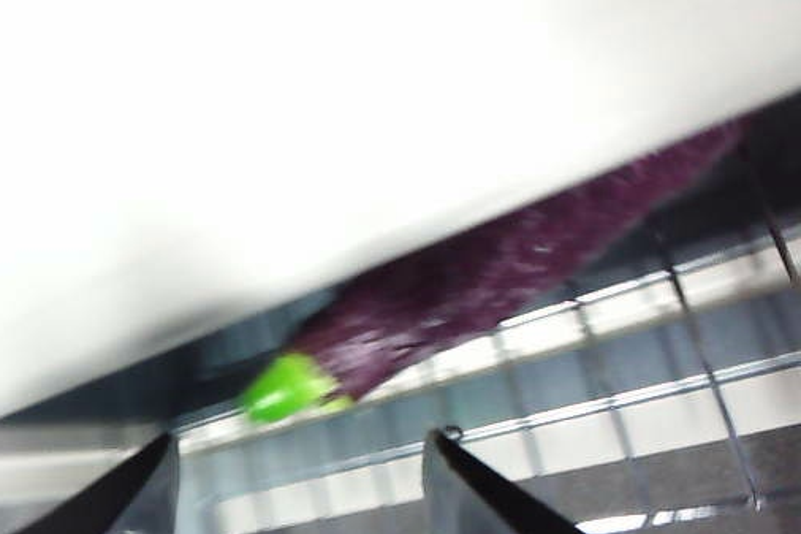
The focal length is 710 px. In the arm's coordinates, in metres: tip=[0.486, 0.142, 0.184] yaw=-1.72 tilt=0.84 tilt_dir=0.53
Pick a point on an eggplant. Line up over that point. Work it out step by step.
Eggplant: at (501, 274)
Going straight down, the gripper lands at: (556, 474)
Gap right in the picture ≈ 0.023 m (measured in the arm's xy plane; from this camera angle, the point appears left of the landing spot)
Gap up in the picture ≈ 0.042 m
Picture right, in the arm's axes = (cos(yaw), sin(yaw)) = (cos(-1.72), sin(-1.72)) = (-0.149, -0.989)
Picture up, in the arm's axes = (-sin(yaw), cos(yaw)) = (0.989, -0.149)
Move = gap right × picture right + gap up × picture up = 0.023 × (-0.149, -0.989) + 0.042 × (0.989, -0.149) = (0.038, -0.029) m
New position = tip + move = (0.486, 0.142) + (0.038, -0.029) = (0.524, 0.113) m
Distance to move = √(0.038² + (-0.029)²) = 0.048 m
Lined up to begin with (within 0.02 m)? 0.048 ≥ 0.02, so no
